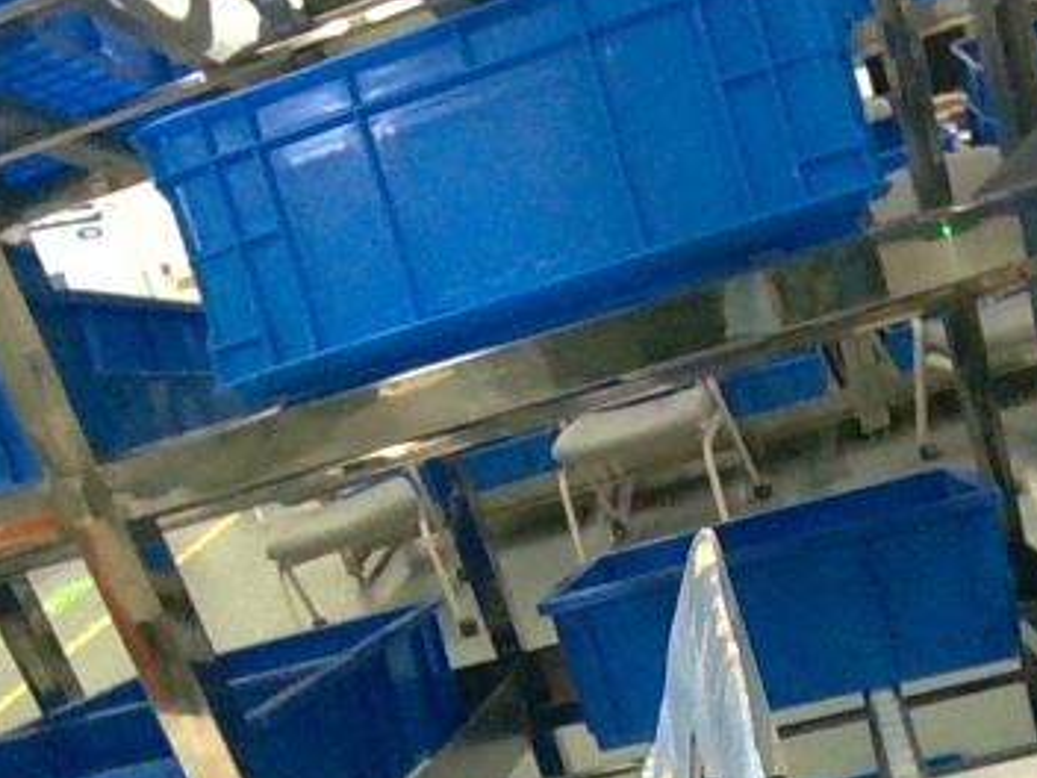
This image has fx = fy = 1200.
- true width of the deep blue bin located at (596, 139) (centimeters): 18
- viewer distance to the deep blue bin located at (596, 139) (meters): 0.66
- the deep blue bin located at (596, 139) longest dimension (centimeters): 39
